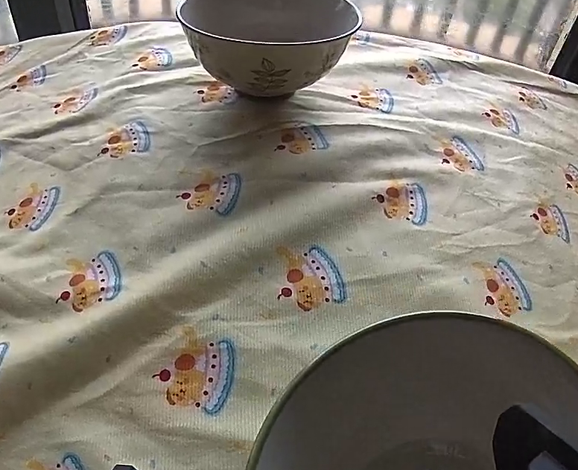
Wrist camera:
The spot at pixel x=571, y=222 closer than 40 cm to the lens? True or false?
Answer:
True.
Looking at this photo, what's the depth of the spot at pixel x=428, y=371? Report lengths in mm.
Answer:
Looks like 140 mm.
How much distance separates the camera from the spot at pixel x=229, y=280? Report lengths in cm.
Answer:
The spot at pixel x=229, y=280 sits about 23.3 cm away.
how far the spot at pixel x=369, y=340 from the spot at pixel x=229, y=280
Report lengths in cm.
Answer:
About 11.3 cm, straight-line.
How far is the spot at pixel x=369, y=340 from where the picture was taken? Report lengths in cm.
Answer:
Looks like 13.4 cm.
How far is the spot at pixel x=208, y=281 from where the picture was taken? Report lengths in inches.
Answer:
The spot at pixel x=208, y=281 sits about 9.0 in away.
